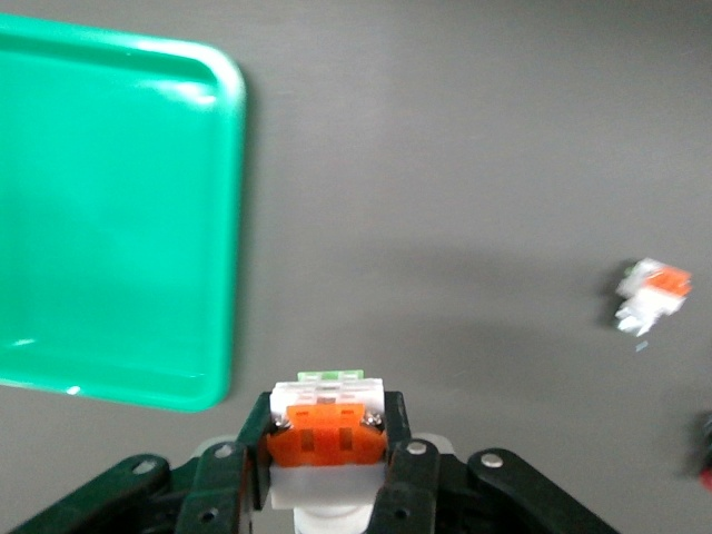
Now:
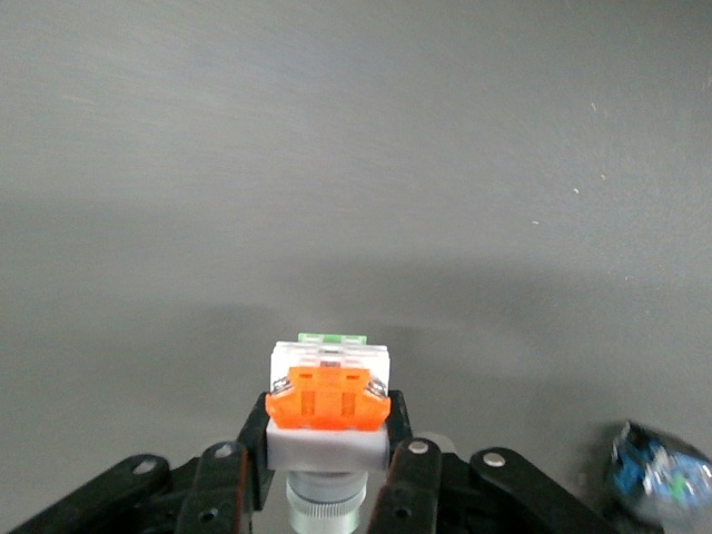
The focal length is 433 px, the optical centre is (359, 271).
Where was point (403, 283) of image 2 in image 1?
[653, 235]
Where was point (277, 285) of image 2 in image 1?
[580, 238]
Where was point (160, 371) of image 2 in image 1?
[506, 288]
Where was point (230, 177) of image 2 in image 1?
[561, 178]
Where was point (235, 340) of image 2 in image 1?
[551, 270]
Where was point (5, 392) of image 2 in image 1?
[417, 301]
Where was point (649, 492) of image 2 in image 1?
out of view
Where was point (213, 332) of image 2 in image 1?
[539, 265]
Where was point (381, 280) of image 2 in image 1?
[640, 234]
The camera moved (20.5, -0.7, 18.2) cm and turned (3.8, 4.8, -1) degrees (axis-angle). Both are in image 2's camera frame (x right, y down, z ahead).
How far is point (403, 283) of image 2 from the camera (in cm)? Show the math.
In image 1: (653, 235)
Lens distortion: small
Corrected for the turn = (653, 235) rotated by (-3.8, -4.8, 1) degrees = (602, 269)
Shift in x = 602 − 403 = 199 px
Pixels from centre = 602 − 359 = 243 px
Depth = (focal length × move right − pixels from centre × move ahead) ÷ shift = (433 × 20.5 − 243 × 18.2) ÷ 199 = (8876.5 − 4422.6) ÷ 199 = 4453.9 ÷ 199 = 22.4 cm
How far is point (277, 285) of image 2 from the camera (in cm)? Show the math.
In image 1: (580, 238)
Lens distortion: small
Corrected for the turn = (580, 238) rotated by (-3.8, -4.8, 1) degrees = (536, 271)
Shift in x = 536 − 277 = 259 px
Pixels from centre = 536 − 359 = 177 px
Depth = (focal length × move right − pixels from centre × move ahead) ÷ shift = (433 × 20.5 − 177 × 18.2) ÷ 259 = (8876.5 − 3221.4) ÷ 259 = 5655.1 ÷ 259 = 21.8 cm
